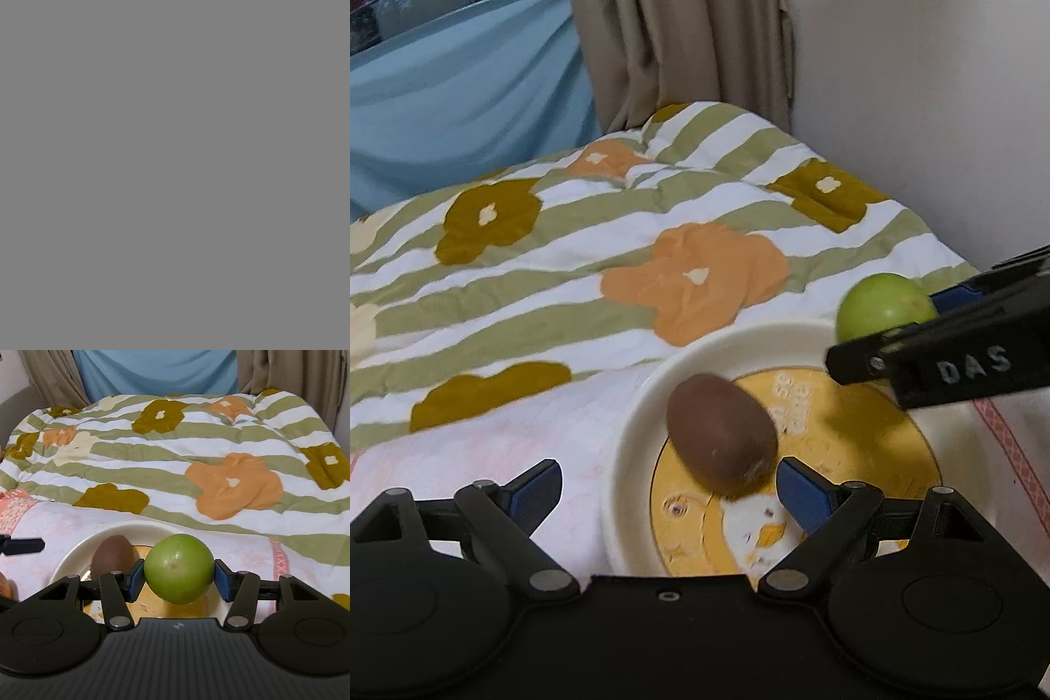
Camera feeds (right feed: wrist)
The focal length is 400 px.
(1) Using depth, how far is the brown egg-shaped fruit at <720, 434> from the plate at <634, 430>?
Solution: 4.4 cm
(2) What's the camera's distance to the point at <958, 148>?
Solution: 65.5 cm
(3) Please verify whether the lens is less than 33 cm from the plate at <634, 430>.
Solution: yes
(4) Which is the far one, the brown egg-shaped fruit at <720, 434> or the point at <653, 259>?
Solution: the point at <653, 259>
